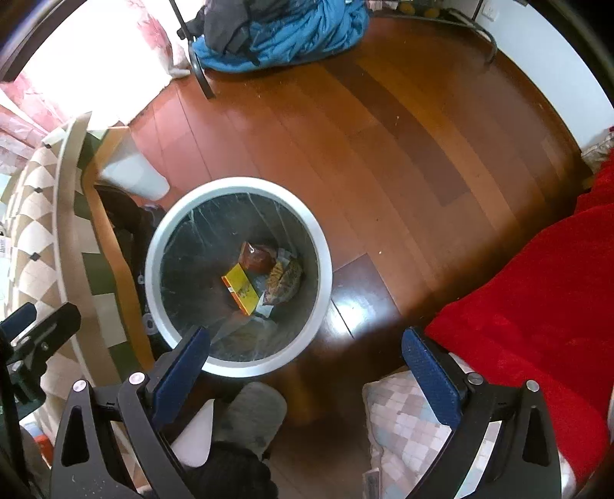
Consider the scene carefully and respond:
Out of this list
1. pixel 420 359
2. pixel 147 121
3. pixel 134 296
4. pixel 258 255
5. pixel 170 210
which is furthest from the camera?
pixel 147 121

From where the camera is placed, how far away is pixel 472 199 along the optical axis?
0.52m

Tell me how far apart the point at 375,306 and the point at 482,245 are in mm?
350

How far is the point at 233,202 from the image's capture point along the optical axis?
319 mm

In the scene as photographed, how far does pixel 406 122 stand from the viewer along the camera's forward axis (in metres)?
0.56

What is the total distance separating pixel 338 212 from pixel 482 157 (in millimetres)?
518

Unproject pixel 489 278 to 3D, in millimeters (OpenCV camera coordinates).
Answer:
(494, 47, 494)

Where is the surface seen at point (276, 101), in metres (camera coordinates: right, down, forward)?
(-0.088, -0.487, 0.604)

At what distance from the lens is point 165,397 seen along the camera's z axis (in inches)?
2.45

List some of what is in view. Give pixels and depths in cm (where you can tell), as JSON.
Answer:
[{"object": "red blanket", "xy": [538, 307]}, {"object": "bin", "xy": [153, 249], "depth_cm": 27.8}, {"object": "wooden floor", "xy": [383, 145], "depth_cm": 55.9}]

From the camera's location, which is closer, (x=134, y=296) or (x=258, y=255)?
(x=134, y=296)

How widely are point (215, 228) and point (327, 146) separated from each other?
0.38m

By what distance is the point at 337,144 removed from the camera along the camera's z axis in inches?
22.39

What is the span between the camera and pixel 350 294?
522 mm

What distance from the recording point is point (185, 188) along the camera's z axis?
1.938 feet

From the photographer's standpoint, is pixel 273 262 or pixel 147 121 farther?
pixel 147 121

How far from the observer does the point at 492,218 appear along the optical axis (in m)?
0.51

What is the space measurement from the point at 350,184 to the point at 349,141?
0.13 meters
